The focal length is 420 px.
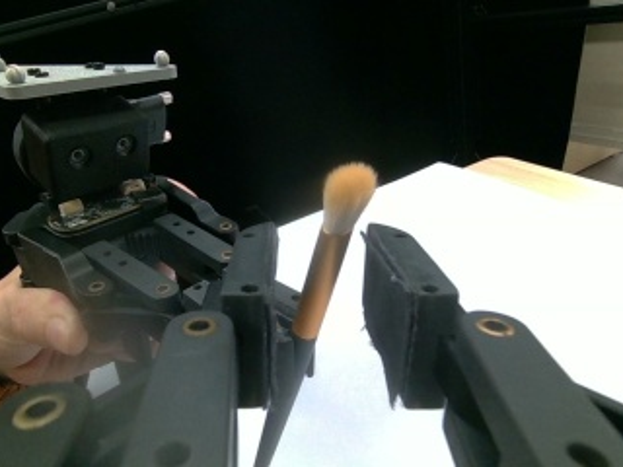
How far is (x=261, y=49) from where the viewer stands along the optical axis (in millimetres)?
1134

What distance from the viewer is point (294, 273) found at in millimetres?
444

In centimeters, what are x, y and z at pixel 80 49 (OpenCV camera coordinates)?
(-55.7, -44.5, 97.9)

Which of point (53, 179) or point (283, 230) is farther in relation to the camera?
point (283, 230)

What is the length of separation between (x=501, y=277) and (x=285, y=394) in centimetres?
30.5

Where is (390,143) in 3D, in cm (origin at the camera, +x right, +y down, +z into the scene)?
(25.5, -29.6, 140.3)

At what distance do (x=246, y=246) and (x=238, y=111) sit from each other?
3.707ft

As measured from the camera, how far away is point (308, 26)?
116.7 cm

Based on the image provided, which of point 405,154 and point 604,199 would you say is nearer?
point 604,199

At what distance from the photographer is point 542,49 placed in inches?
45.89

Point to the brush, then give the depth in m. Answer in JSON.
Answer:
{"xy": [329, 263], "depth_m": 0.091}

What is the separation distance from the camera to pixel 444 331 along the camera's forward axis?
76 millimetres

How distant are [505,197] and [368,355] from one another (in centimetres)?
27.1

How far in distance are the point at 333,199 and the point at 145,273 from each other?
0.271ft

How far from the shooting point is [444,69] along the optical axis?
140.4cm

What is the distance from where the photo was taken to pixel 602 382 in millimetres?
270

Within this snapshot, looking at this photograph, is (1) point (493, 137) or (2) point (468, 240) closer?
(2) point (468, 240)

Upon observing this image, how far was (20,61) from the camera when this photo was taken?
93.5cm
